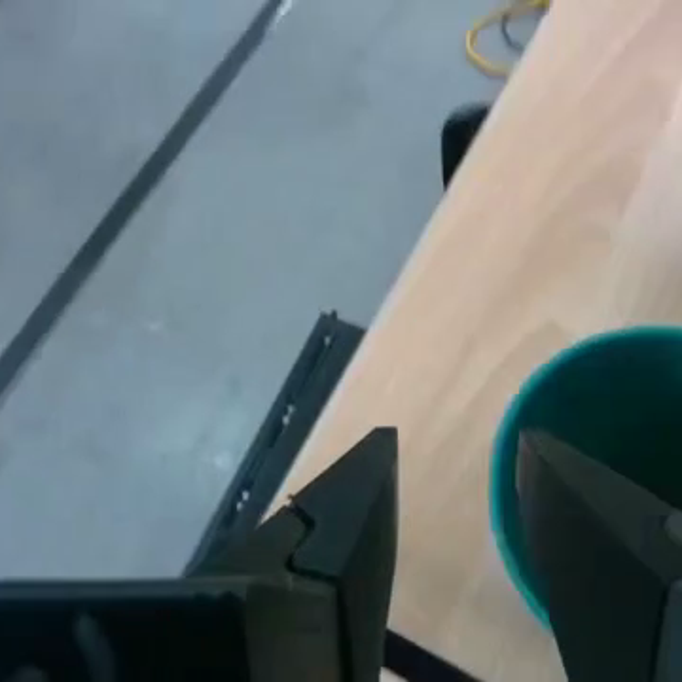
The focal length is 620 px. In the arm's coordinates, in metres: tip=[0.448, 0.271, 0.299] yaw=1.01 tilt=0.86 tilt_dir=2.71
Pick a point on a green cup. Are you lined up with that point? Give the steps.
Green cup: pixel (665, 398)
Where the gripper would land, going straight down: (487, 570)
Error right in the picture ≈ 0.053 m
Error up in the picture ≈ 0.031 m
Picture right, in the arm's axes = (cos(yaw), sin(yaw)) = (cos(1.01), sin(1.01)) = (0.532, 0.847)
Picture up, in the arm's axes = (-sin(yaw), cos(yaw)) = (-0.847, 0.532)
Move = error right × picture right + error up × picture up = 0.053 × (0.532, 0.847) + 0.031 × (-0.847, 0.532) = (0.002, 0.061) m
New position = tip + move = (0.448, 0.271) + (0.002, 0.061) = (0.450, 0.332) m
Length of the move = √(0.002² + 0.061²) = 0.061 m
Lined up (within 0.02 m)? 0.061 ≥ 0.02, so no
